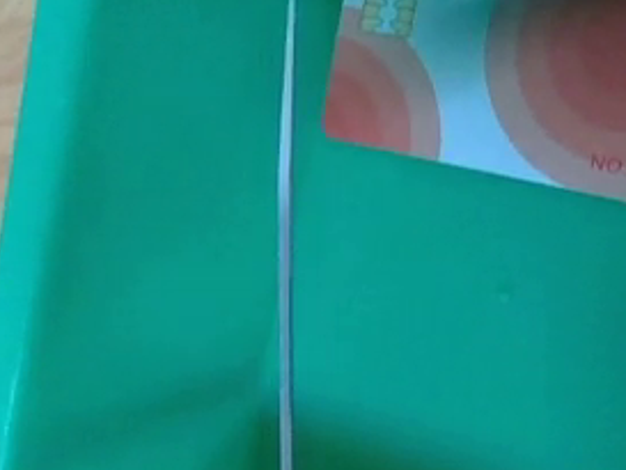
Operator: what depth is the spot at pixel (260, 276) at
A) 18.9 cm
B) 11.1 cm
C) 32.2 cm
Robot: A
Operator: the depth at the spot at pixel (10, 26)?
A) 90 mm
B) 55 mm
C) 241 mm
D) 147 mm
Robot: C
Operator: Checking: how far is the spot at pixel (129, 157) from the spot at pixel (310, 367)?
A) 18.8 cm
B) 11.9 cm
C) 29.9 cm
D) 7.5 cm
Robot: D
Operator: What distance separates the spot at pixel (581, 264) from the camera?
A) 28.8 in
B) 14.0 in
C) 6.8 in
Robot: C
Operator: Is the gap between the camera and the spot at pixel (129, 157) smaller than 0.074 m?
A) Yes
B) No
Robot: B
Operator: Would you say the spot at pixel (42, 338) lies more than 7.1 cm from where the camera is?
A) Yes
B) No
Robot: A
